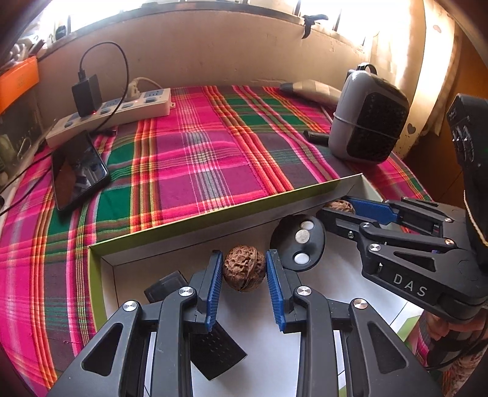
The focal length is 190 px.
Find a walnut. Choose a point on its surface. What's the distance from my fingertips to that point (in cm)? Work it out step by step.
Where the fingertips would meet: pixel (243, 256), depth ≈ 13.1 cm
Walnut: pixel (244, 265), depth ≈ 10.7 cm
Forward = object depth − fingertip depth = 10.7 − 13.1 = -2.4 cm
Right of the fingertips ≈ 0.1 cm
Down from the fingertips ≈ -0.1 cm
Total distance = √(forward² + right² + down²) = √((-2.4)² + 0.1² + (-0.1)²) = 2.4 cm
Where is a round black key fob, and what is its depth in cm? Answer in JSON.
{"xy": [299, 236], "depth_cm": 13.0}
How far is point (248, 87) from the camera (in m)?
0.375
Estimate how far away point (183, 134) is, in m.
0.223
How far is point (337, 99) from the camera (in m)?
0.333
